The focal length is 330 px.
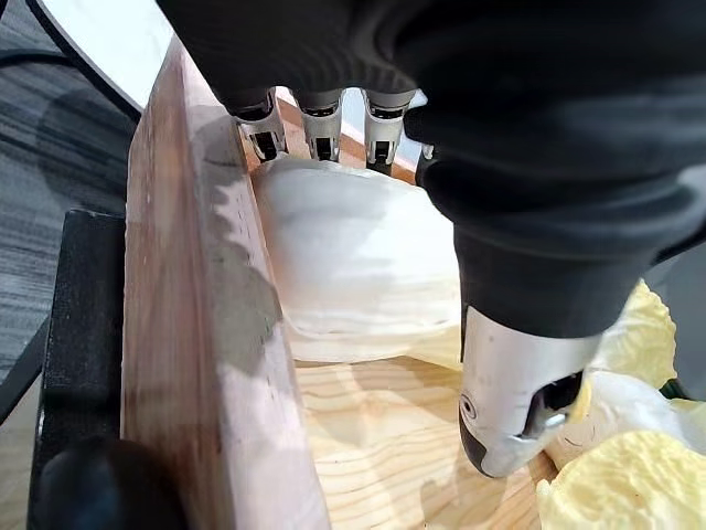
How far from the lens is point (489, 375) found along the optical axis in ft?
0.262

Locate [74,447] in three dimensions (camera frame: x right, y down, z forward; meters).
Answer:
(-0.055, 0.033, 0.063)

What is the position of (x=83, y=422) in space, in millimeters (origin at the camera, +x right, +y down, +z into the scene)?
(-80, 42, 95)

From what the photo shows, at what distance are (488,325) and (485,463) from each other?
44mm

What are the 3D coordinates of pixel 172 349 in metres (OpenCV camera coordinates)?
(-0.045, 0.017, 0.079)

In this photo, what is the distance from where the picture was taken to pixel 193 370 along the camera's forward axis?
0.069m

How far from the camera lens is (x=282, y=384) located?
0.226 ft

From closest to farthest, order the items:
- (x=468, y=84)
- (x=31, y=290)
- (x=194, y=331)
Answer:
1. (x=468, y=84)
2. (x=194, y=331)
3. (x=31, y=290)

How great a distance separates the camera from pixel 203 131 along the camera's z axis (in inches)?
3.93

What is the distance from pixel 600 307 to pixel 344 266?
0.241 ft

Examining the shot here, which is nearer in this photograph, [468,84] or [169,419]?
[468,84]

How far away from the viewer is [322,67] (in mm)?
72

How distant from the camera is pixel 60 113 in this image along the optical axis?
0.790 metres

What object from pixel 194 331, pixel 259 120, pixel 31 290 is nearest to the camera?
pixel 194 331

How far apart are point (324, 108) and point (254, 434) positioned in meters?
0.121

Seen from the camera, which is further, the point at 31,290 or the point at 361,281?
the point at 31,290

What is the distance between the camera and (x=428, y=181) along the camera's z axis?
6.6 cm

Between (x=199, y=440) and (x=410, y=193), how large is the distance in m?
0.111

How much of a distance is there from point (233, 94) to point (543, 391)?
0.112 metres

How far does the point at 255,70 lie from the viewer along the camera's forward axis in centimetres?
7.9

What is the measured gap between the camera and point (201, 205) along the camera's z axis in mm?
83

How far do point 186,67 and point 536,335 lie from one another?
0.132m

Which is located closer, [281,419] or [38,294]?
[281,419]
